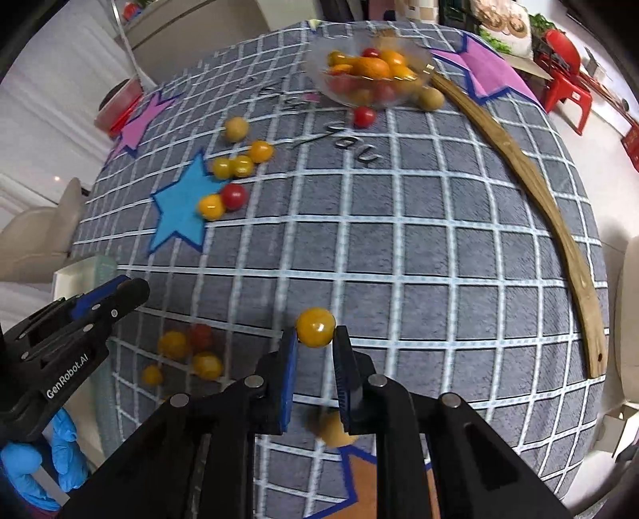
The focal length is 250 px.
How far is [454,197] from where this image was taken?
0.524ft

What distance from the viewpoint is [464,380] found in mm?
129

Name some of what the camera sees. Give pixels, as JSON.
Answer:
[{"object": "blue glove", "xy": [24, 460]}]

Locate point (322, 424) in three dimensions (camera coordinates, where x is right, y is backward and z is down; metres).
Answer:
(0.006, -0.131, 0.094)

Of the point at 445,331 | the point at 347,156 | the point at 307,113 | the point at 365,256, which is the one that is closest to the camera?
the point at 445,331

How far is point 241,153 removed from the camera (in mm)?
222

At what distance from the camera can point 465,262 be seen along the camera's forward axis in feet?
0.484

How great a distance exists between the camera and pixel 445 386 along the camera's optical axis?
13.2 cm

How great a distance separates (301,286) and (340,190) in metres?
0.080

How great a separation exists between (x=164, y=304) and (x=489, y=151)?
332mm

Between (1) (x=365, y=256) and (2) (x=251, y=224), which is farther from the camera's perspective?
(2) (x=251, y=224)

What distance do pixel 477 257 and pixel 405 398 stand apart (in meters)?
0.131

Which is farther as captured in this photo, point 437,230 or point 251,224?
point 251,224

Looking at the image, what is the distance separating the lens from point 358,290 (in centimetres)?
16.2

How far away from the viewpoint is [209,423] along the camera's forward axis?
2.41 inches

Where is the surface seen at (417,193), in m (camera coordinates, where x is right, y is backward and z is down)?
(0.079, -0.168, -0.060)

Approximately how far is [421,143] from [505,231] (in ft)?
0.335

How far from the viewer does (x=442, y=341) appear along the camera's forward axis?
0.140 meters
